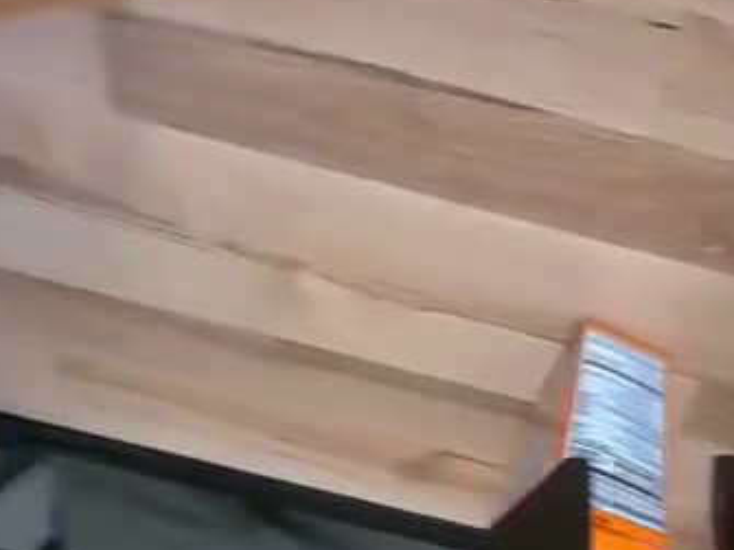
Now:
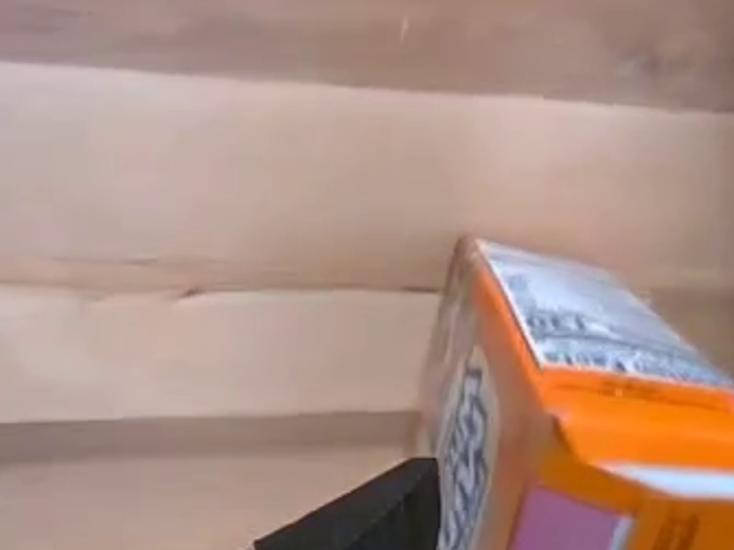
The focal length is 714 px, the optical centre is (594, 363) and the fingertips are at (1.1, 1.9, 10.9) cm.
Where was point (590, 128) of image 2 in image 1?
[685, 278]
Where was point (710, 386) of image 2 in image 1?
[639, 520]
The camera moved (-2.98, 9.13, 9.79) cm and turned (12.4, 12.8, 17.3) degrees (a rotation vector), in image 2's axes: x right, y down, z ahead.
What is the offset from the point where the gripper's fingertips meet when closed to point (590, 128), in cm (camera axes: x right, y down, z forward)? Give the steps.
In image 1: (685, 278)
Lens distortion: small
Corrected for the turn = (685, 278) rotated by (-12.4, -12.8, -17.3) degrees = (521, 432)
Shift in y = 432 - 128 = 304 px
Pixels from centre = 432 - 363 = 69 px
Depth = (focal length * move down - pixels from centre * move ahead) / shift = (714 * 9.13 - 69 * 9.79) / 304 = (6518.82 - 675.51) / 304 = 5843.31 / 304 = 19.2 cm
Right of the camera = (x - centre x) * depth / focal length = (590 - 594) * 19.2 / 714 = -0.1 cm
Down from the camera = (y - centre y) * depth / focal length = (128 - 363) * 19.2 / 714 = -6.3 cm
From the fingertips = (right, down, depth) - fingertips = (-0.1, -6.3, 19.2) - (1.1, 1.9, 10.9) = (-1.2, -8.2, 8.3) cm
Between the fingers? no
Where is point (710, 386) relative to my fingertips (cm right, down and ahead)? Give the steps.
In image 1: (639, 520)
Lens distortion: small
Corrected for the turn = (639, 520) rotated by (-12.4, -12.8, -17.3) degrees = (551, 694)
Shift in y = 694 - 386 = 308 px
Pixels from centre = 694 - 363 = 331 px
Depth = (focal length * move down - pixels from centre * move ahead) / shift = (714 * 9.13 - 331 * 9.79) / 308 = (6518.82 - 3240.49) / 308 = 3278.33 / 308 = 10.6 cm
Right of the camera = (x - centre x) * depth / focal length = (710 - 594) * 10.6 / 714 = 1.7 cm
Down from the camera = (y - centre y) * depth / focal length = (386 - 363) * 10.6 / 714 = 0.3 cm
From the fingertips = (right, down, depth) - fingertips = (1.7, 0.3, 10.6) - (1.1, 1.9, 10.9) = (0.6, -1.6, -0.3) cm
Between the fingers? maybe
